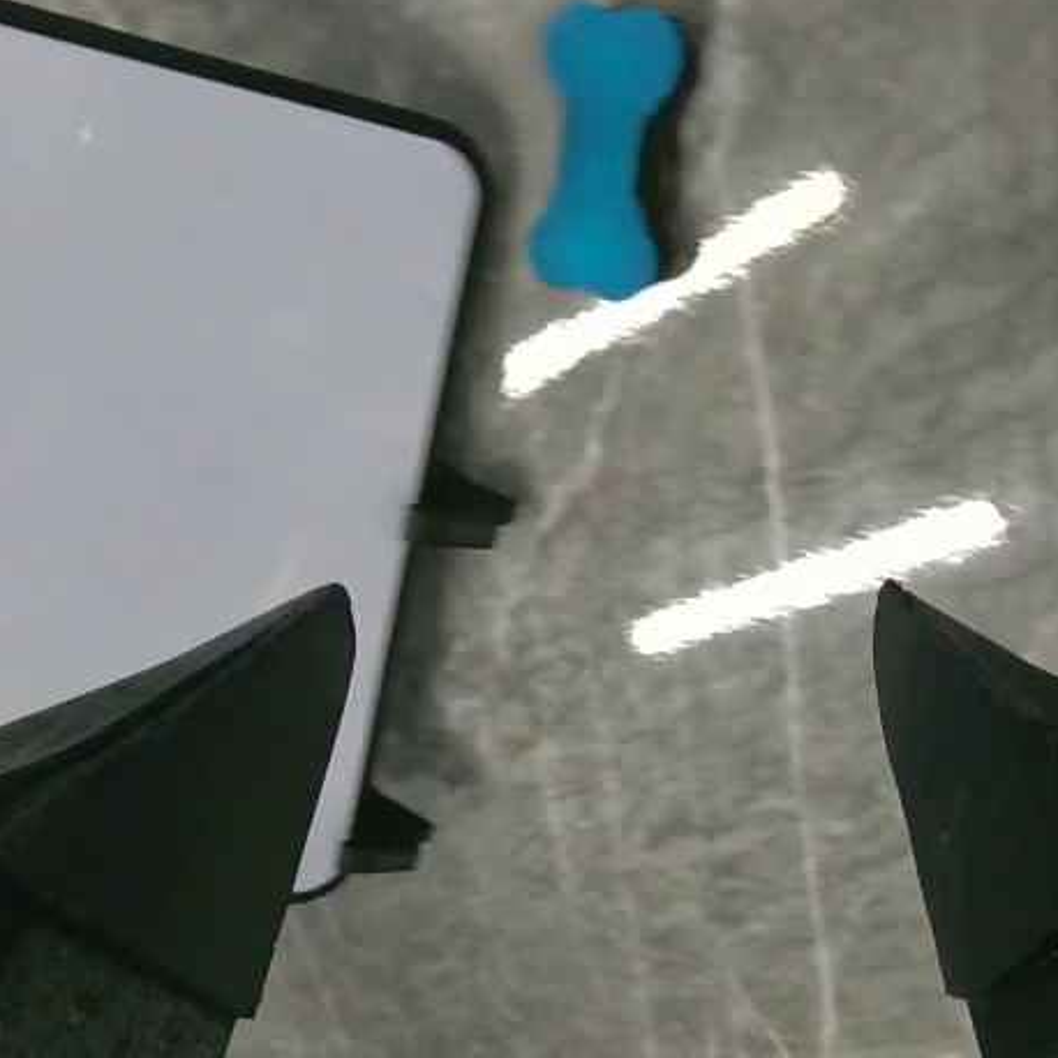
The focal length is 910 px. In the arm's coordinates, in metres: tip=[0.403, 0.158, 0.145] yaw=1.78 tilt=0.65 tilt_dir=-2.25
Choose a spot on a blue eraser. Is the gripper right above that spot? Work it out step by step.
Blue eraser: at (613, 63)
Spot straight below the gripper: (825, 409)
Error right in the image: about -0.054 m
Error up in the image: about 0.089 m
Image right, in the arm's axes = (cos(yaw), sin(yaw)) = (cos(1.78), sin(1.78)) = (-0.208, 0.978)
Image up, in the arm's axes = (-sin(yaw), cos(yaw)) = (-0.978, -0.208)
Move = error right * image right + error up * image up = -0.054 * (-0.208, 0.978) + 0.089 * (-0.978, -0.208) = (-0.076, -0.071) m
Goal = tip + move = (0.403, 0.158) + (-0.076, -0.071) = (0.327, 0.087) m
Distance to move = sqrt((-0.076)^2 + (-0.071)^2) = 0.104 m
Lined up (within 0.02 m)? 0.104 >= 0.02, so no
